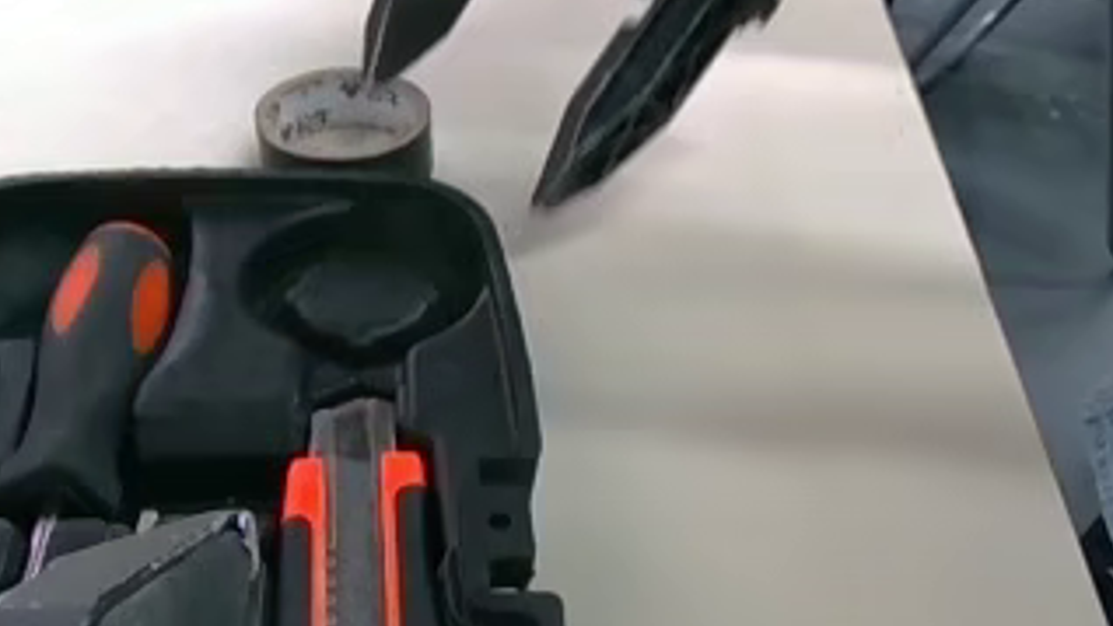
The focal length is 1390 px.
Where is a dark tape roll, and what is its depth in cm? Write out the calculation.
Location: (327, 120)
Opposite edges: (256, 115), (427, 127)
Size in the image = √((427 - 256)² + (127 - 115)²) = 171 px
Real size ≈ 4.9 cm
Distance = focal length · real size / size in the image = 1390 · 4.9 / 171 = 39.8 cm
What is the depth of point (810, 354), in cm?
36.3
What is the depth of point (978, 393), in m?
0.357
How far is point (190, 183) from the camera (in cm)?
33.5
